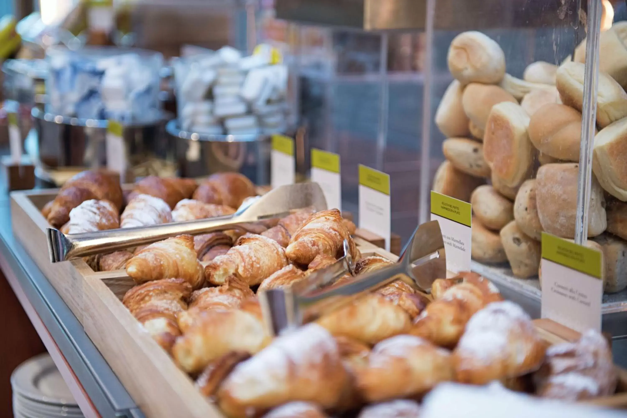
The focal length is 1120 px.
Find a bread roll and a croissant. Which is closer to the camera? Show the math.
Bread roll: at (508, 143), depth ≈ 109.1 cm
Croissant: at (402, 369), depth ≈ 73.2 cm
Comparison: 73.2 < 109.1
Answer: croissant
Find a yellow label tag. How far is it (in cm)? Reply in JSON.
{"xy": [572, 255], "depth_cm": 84.8}
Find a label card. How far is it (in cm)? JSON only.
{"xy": [570, 284], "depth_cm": 85.6}
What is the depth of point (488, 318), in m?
0.775
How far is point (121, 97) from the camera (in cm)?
161.0
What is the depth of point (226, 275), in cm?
96.0
